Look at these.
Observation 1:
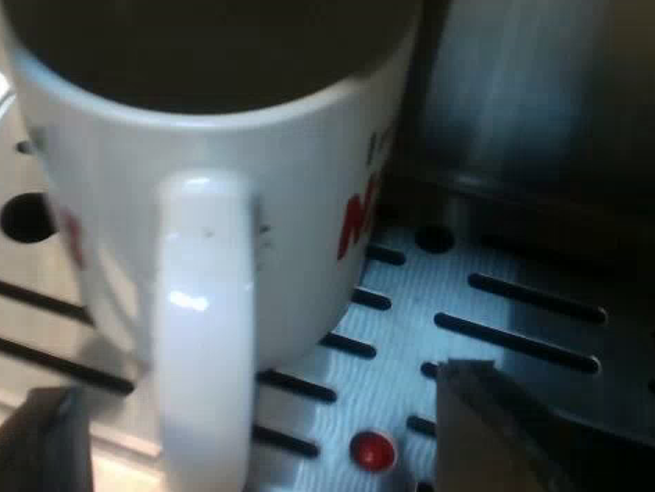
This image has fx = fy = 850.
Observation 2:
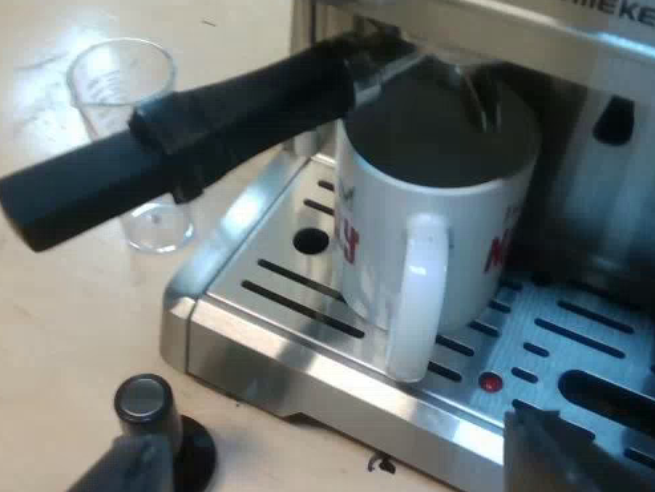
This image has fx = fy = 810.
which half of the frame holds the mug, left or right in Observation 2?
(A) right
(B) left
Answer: A
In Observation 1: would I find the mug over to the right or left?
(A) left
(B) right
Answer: A
